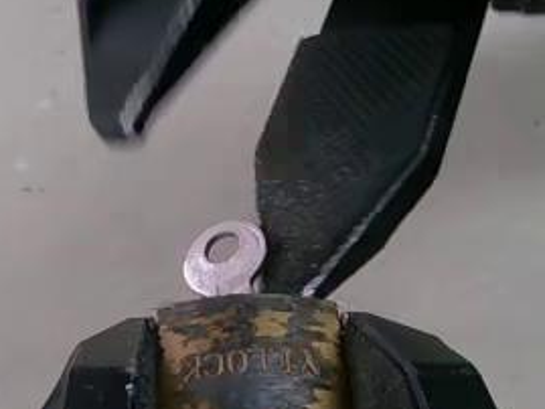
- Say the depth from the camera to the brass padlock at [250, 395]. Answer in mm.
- 88 millimetres
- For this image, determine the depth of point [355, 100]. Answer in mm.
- 134 millimetres
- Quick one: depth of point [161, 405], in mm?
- 90 millimetres
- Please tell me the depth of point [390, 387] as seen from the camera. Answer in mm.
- 81 millimetres
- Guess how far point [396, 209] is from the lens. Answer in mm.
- 120 millimetres
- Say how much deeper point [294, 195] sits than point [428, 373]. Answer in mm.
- 48 millimetres
